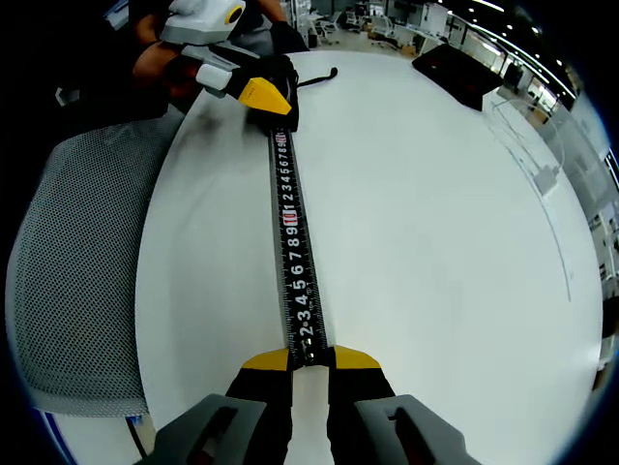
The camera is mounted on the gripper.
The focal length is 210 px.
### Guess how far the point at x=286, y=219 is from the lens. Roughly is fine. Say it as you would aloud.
Fifteen centimetres

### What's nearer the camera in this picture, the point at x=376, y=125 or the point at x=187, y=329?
The point at x=187, y=329

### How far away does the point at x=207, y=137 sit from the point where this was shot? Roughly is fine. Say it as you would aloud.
Twenty-two centimetres

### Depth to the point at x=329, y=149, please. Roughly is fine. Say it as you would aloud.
Nineteen centimetres

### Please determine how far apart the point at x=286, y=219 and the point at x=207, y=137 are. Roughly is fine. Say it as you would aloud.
Nineteen centimetres

